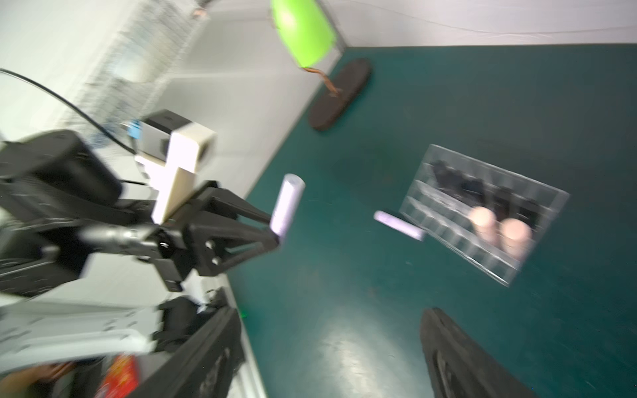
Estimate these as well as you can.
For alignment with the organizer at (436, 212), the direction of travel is right.
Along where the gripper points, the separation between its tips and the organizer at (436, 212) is 244 mm.
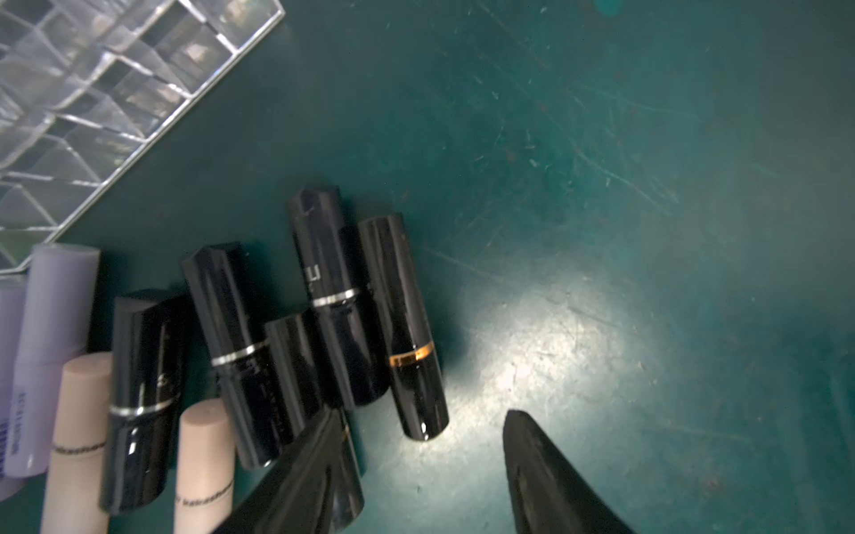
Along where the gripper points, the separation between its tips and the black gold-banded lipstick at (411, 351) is 20 mm.
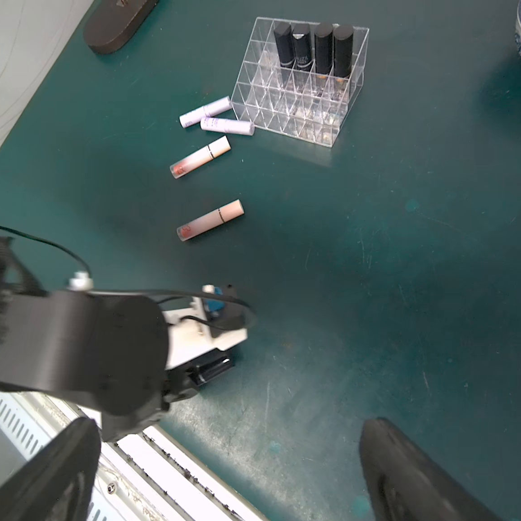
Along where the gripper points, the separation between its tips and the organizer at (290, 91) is 394 mm.
